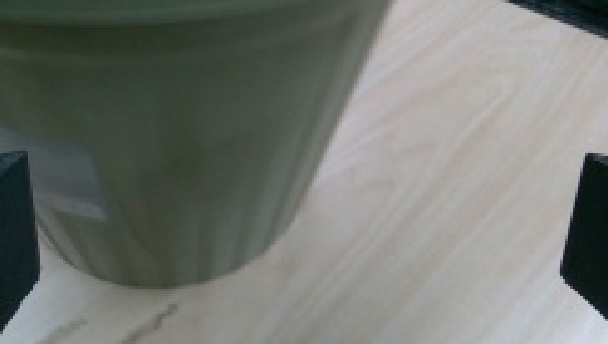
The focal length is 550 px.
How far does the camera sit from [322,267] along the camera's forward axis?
11.12 inches

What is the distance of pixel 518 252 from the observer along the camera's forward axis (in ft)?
1.003

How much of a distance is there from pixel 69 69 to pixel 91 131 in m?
0.027

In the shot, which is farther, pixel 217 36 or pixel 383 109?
pixel 383 109

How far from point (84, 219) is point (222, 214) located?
0.168 ft

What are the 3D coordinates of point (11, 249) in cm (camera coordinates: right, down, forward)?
(-4.2, 1.1, 7.5)

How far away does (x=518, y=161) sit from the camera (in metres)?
0.342

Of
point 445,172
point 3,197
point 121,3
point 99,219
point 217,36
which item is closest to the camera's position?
point 3,197

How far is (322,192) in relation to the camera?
1.008ft

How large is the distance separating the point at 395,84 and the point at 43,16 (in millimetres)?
290

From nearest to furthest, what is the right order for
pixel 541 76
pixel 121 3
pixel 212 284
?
pixel 121 3
pixel 212 284
pixel 541 76

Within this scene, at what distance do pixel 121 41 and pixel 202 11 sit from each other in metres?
0.022

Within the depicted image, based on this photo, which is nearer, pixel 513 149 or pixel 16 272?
pixel 16 272

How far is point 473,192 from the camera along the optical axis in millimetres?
324

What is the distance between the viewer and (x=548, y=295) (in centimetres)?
29.4

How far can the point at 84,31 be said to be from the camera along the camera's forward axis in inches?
4.31

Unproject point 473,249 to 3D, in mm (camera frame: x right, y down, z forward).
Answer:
(89, 41, 302)

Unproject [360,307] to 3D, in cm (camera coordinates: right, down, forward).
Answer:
(2.7, 6.5, 27.4)

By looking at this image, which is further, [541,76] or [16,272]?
[541,76]

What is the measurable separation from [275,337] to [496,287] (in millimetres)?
117

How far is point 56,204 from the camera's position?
7.43 inches

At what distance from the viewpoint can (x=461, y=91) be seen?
36.9 centimetres

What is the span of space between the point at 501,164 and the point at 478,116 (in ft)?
0.121
